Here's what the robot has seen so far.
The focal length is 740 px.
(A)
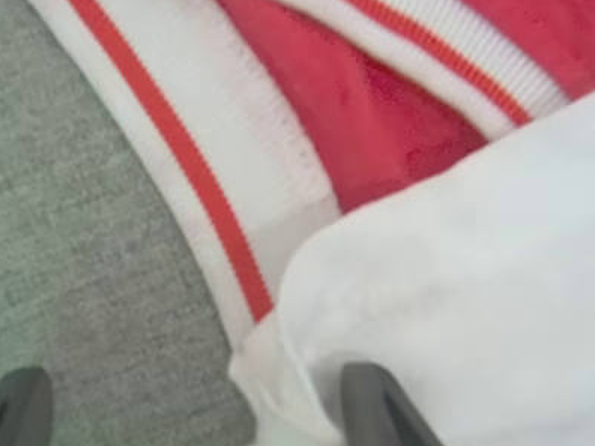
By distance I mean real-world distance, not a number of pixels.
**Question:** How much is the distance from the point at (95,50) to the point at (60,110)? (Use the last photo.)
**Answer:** About 0.011 m.

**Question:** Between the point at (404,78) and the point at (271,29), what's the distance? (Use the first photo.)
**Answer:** roughly 0.024 m

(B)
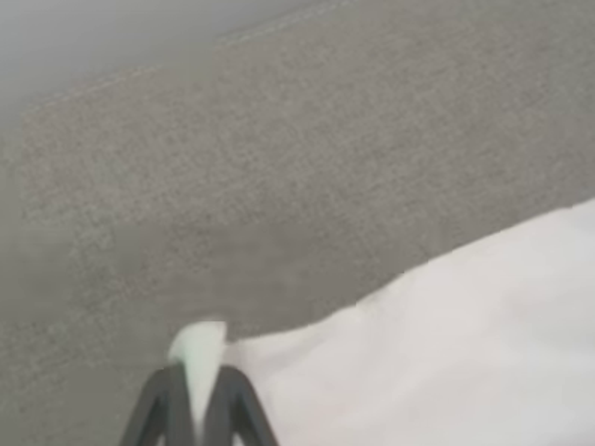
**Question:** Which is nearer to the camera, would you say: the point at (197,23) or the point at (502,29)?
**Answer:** Should be the point at (502,29).

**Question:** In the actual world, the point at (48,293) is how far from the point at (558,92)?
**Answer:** approx 0.241 m

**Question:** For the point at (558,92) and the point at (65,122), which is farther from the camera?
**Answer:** The point at (558,92) is further away.

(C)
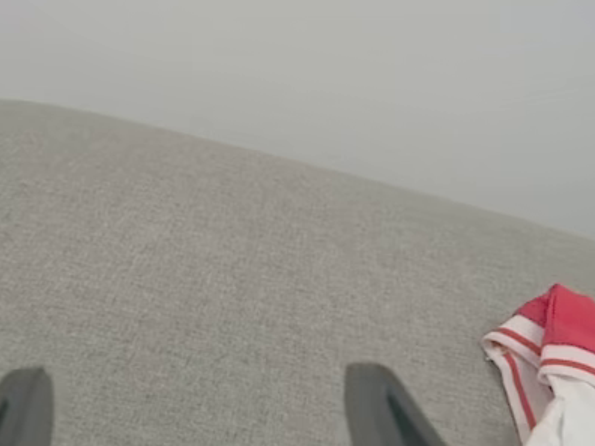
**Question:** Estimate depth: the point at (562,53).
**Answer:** Around 0.625 m.

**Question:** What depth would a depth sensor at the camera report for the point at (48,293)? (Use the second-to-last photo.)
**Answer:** Estimated at 0.262 m.

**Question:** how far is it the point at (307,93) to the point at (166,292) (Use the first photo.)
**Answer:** That's roughly 0.040 m.

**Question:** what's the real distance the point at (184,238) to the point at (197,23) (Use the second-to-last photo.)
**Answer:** That's roughly 0.207 m.

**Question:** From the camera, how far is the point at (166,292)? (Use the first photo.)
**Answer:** The camera is 0.119 m from the point at (166,292).

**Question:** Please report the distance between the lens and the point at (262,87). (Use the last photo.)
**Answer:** That's 0.653 m.

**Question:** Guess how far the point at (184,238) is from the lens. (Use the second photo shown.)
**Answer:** Depth: 0.281 m.

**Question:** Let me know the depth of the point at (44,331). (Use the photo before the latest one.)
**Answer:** 0.255 m from the camera.

